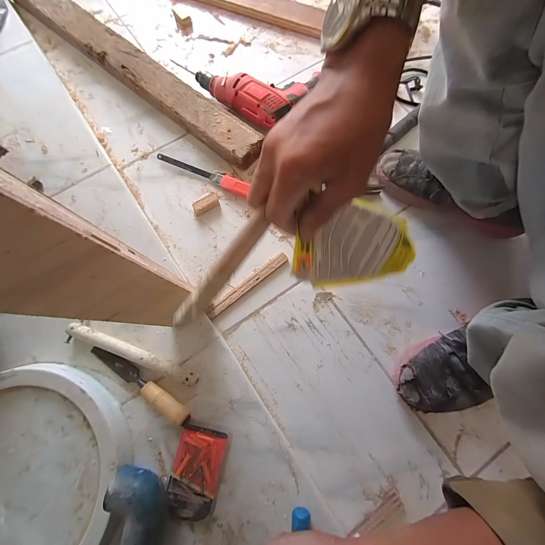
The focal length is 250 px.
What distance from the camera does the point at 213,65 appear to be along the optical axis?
0.582m

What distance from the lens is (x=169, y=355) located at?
40.7cm

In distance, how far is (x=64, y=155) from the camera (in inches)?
19.38

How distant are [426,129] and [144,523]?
0.660 m

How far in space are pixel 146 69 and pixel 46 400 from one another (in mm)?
652

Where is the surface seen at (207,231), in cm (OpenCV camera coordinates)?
(-12.8, -8.0, 48.2)

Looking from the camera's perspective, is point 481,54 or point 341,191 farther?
point 481,54

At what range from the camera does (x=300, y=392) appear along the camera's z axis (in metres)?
0.417

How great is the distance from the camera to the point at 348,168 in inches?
6.85

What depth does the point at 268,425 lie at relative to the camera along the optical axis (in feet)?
1.270

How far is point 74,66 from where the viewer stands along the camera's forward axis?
0.570 metres

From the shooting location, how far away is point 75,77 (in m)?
0.564

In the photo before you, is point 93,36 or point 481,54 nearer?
point 481,54

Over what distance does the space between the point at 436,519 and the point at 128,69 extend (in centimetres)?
84.0

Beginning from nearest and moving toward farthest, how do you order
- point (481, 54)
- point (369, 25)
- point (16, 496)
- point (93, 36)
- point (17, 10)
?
point (369, 25) → point (481, 54) → point (16, 496) → point (93, 36) → point (17, 10)

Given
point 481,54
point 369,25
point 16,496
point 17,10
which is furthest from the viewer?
point 17,10

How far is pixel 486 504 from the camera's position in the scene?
0.214m

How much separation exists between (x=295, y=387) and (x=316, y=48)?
75.5 cm

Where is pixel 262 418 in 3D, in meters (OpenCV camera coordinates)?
(-0.016, 0.231, 0.388)

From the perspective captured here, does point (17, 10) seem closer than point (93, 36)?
No

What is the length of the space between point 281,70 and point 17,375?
78.3 centimetres

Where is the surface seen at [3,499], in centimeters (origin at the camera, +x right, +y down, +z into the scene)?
(-36.2, 30.6, 33.1)

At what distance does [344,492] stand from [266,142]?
494mm
